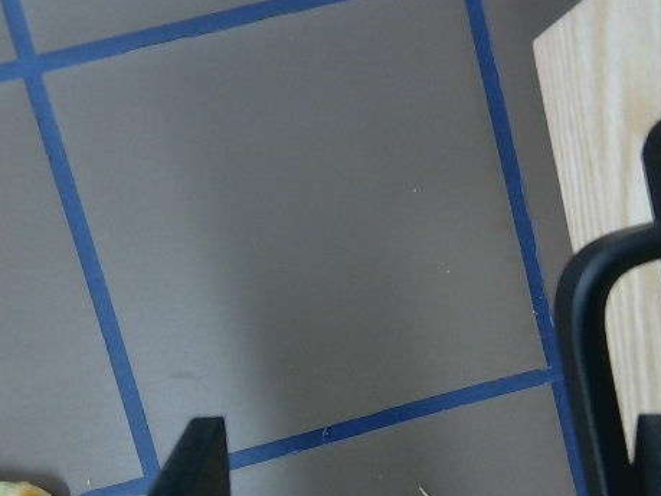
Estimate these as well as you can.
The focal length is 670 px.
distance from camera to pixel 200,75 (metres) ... 0.362
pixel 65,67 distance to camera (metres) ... 0.363
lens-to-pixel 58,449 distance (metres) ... 0.375
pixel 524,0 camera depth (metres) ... 0.359
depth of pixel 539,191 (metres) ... 0.366
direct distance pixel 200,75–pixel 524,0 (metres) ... 0.177
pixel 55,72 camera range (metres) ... 0.362
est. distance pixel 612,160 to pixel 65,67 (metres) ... 0.278
